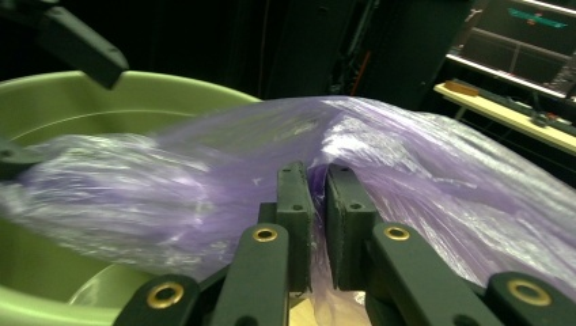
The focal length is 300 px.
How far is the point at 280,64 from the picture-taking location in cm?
156.6

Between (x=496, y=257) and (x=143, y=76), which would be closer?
(x=496, y=257)

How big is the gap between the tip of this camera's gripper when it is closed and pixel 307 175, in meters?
0.014

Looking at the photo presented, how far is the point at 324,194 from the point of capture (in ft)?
0.311

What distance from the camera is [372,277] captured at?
0.229ft

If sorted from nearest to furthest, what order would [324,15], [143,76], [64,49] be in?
1. [64,49]
2. [143,76]
3. [324,15]

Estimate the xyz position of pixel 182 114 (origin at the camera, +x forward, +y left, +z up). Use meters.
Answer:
(0.261, 0.092, 0.043)

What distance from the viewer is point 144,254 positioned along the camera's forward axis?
0.331 ft

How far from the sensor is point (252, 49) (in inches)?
58.24

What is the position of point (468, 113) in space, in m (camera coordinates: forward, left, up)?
(1.638, -1.008, 0.276)

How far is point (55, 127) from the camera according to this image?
7.81 inches

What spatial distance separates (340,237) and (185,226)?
0.057 meters

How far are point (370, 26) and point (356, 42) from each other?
0.415ft

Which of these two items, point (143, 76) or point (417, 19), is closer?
point (143, 76)

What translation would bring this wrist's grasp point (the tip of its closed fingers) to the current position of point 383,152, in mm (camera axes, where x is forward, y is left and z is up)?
(3, -29, 11)

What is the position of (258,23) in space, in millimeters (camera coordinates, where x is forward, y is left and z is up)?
(1416, 137, 670)

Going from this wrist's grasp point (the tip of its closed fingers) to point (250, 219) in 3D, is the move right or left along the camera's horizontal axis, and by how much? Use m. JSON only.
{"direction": "left", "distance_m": 0.022}

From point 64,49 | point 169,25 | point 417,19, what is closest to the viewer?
point 64,49

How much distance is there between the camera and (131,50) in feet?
3.833

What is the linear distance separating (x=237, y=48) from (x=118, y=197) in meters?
1.460

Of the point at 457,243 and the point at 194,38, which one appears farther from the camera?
the point at 194,38

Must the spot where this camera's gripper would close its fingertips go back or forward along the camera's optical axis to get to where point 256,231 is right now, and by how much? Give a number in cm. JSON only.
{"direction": "back", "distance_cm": 4.4}

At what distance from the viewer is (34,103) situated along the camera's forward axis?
0.183 metres

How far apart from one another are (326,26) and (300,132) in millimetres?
1447

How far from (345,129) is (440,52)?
1.580 m

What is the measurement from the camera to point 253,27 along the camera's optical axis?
141.9 centimetres

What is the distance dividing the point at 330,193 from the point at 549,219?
3.13 inches
